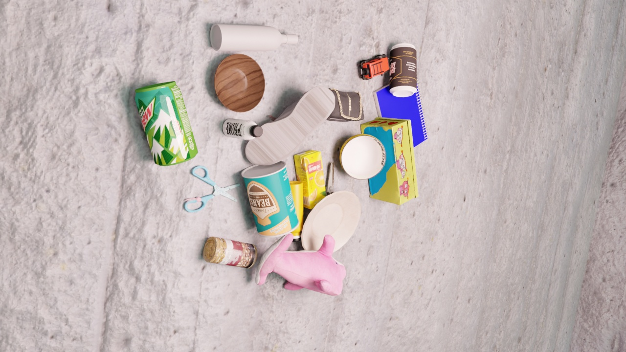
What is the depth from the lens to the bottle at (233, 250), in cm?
98.2
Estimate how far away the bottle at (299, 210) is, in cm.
108.2
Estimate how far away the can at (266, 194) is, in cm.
100.0
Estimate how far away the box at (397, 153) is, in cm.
121.0
